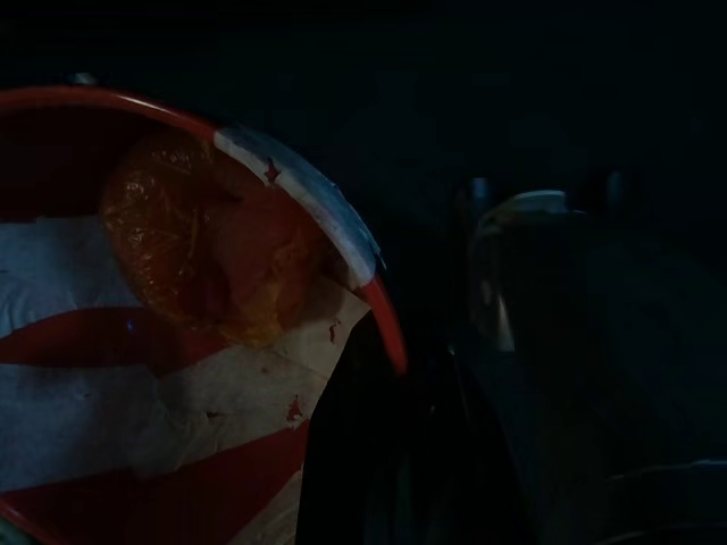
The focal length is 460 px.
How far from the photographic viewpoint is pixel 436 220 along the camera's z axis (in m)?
0.66

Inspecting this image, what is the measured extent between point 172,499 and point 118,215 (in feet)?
0.28

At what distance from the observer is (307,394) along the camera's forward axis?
0.14m

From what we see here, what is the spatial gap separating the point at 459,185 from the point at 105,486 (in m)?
0.58

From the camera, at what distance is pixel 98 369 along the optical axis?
5.75 inches

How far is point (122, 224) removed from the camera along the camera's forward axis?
0.405 ft

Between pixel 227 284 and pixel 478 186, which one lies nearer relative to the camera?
pixel 227 284

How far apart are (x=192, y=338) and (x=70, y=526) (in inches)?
2.32

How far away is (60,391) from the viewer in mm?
138

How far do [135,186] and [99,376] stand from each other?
0.07 meters

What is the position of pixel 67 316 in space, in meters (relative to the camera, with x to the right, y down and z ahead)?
(-0.090, 0.014, 0.140)

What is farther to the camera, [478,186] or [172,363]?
[478,186]

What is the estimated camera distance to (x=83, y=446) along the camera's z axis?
5.35 inches

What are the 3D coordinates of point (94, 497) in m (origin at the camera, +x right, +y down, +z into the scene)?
(-0.078, 0.066, 0.132)

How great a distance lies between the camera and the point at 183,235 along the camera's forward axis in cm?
12.7

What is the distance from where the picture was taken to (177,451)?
148mm
